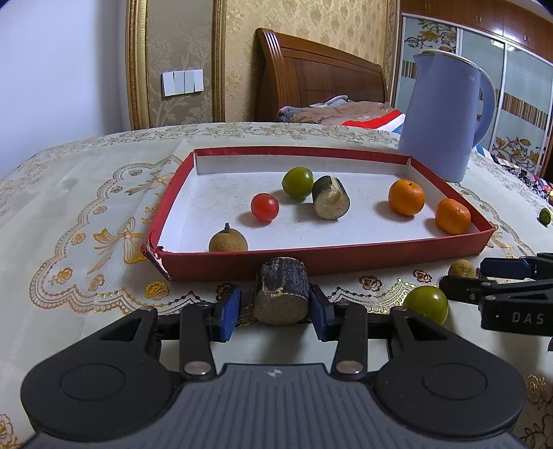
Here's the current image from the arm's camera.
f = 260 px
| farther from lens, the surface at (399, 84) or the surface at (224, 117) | surface at (399, 84) |
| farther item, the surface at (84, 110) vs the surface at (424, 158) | surface at (84, 110) |
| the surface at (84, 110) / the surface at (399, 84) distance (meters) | 3.703 |
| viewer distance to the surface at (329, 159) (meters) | 0.337 |
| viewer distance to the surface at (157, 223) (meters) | 0.185 |
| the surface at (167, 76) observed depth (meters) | 0.734 |
